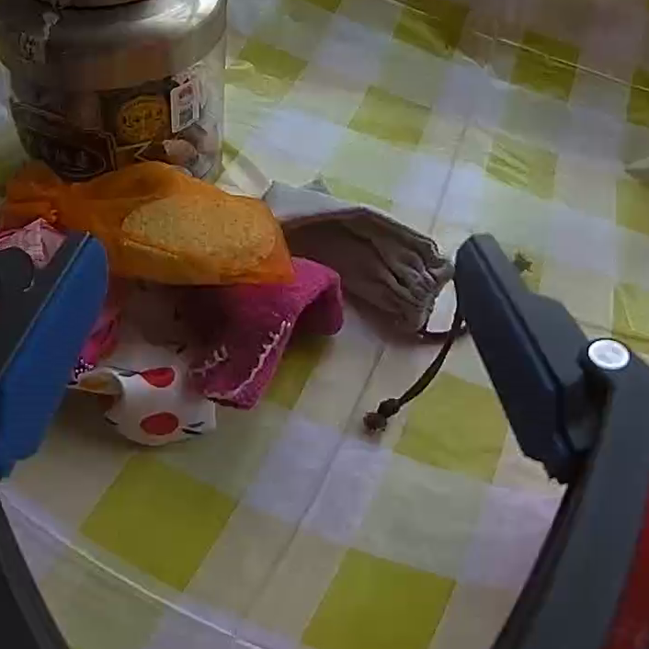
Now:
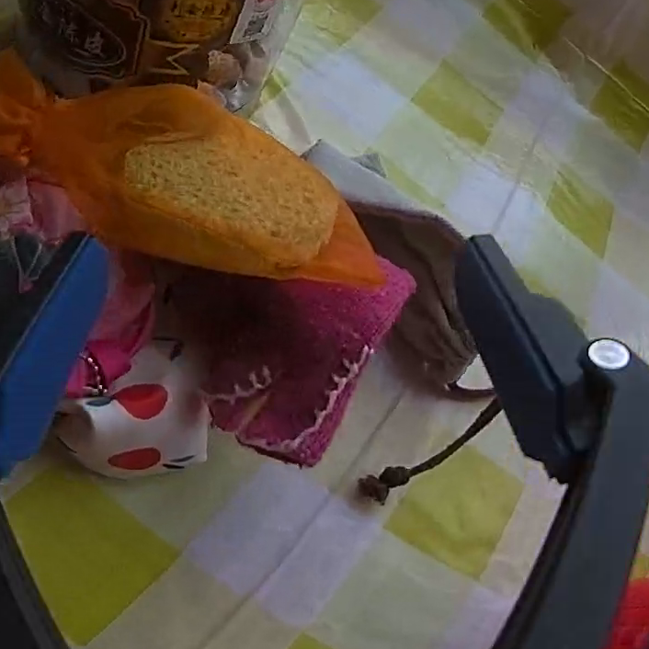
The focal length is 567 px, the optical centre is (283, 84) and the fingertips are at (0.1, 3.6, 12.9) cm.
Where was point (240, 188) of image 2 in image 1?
[194, 227]
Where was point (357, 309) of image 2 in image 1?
[277, 296]
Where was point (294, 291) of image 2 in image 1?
[235, 291]
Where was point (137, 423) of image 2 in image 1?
[155, 395]
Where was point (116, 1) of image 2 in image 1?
[86, 129]
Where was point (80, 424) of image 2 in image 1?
[121, 403]
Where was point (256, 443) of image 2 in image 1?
[219, 398]
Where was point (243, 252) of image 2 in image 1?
[195, 270]
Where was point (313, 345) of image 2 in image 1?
[247, 326]
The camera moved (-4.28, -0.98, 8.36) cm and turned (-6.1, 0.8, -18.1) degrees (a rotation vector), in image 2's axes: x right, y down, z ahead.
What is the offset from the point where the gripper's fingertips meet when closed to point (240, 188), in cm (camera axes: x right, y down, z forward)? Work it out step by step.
Match in image 1: (194, 227)
Lens distortion: small
Without the rotation = (194, 227) rotated by (6.1, -0.8, 18.1) degrees = (158, 130)
Disparity in x = 158 - 240 = -82 px
Pixels from centre = 158 - 283 = -125 px
Depth = (focal length * move right - pixels from centre * move ahead) / disparity = (567 * (-4.28) - (-125) * 8.36) / (-82) = (-2426.76 - (-1045)) / (-82) = -1381.76 / (-82) = 16.9 cm
Right of the camera = (x - centre x) * depth / focal length = (240 - 283) * 16.9 / 567 = -1.3 cm
Down from the camera = (y - centre y) * depth / focal length = (188 - 84) * 16.9 / 567 = 3.1 cm
Offset = (right, down, depth) - fingertips = (-1.3, 3.1, 16.9) - (0.1, 3.6, 12.9) = (-1.4, -0.5, 4.0) cm
Would the fingertips close on that exact spot? no
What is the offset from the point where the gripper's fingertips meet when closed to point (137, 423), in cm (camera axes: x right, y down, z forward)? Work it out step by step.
Match in image 1: (155, 395)
Lens distortion: large, but it mostly cancels out here
Without the rotation = (155, 395) rotated by (6.1, -0.8, 18.1) degrees = (75, 270)
Disparity in y = 270 - 423 = -153 px
Pixels from centre = 270 - 84 = 186 px
Depth = (focal length * move down - pixels from centre * move ahead) / disparity = (567 * (-0.98) - 186 * 8.36) / (-153) = (-555.66 - 1554.96) / (-153) = -2110.62 / (-153) = 13.8 cm
Right of the camera ~ -4.2 cm
Down from the camera ~ 9.8 cm
Offset = (right, down, depth) - fingertips = (-4.2, 9.8, 13.8) - (0.1, 3.6, 12.9) = (-4.3, 6.2, 0.9) cm
Would the fingertips close on that exact spot? no
